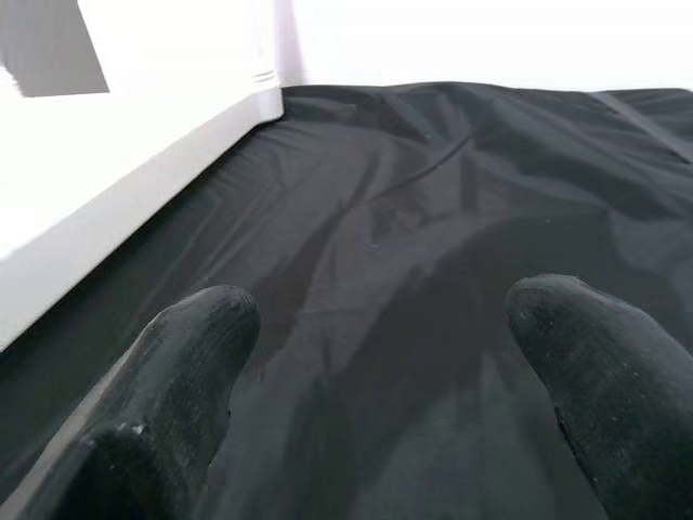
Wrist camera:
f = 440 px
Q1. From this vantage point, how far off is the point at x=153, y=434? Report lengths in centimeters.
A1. 6.0 centimeters

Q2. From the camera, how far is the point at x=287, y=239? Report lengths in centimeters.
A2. 27.7 centimeters

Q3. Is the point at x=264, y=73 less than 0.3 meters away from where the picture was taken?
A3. No

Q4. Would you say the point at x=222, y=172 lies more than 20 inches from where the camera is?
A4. No

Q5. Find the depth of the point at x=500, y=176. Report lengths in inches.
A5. 13.1 inches

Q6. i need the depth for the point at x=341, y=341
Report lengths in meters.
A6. 0.200 meters

